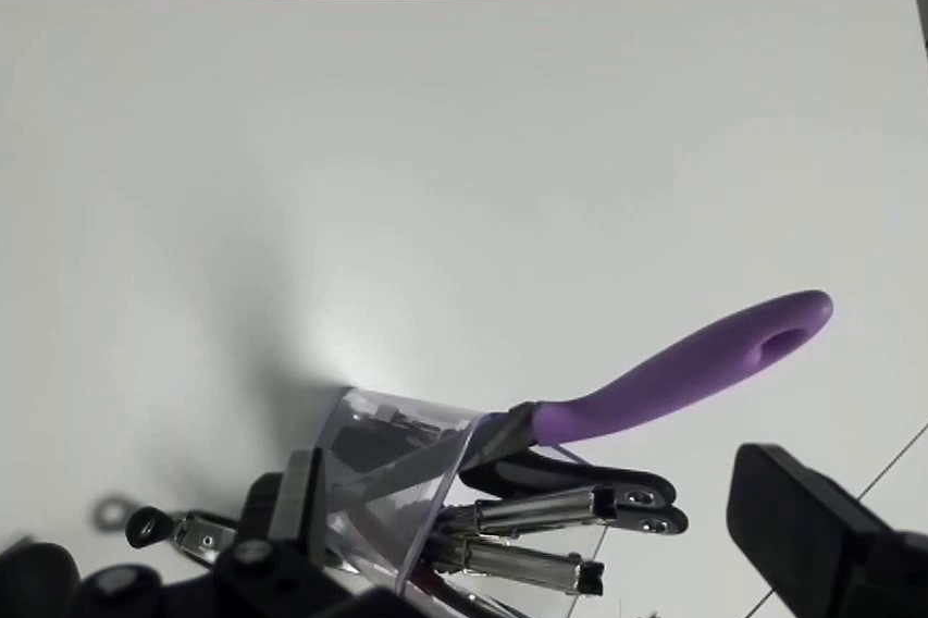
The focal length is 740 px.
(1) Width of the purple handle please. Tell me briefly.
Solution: About 24 mm across.
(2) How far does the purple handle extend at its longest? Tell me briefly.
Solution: 135 mm or so.
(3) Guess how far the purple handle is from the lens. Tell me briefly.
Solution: Roughly 267 mm from the viewpoint.
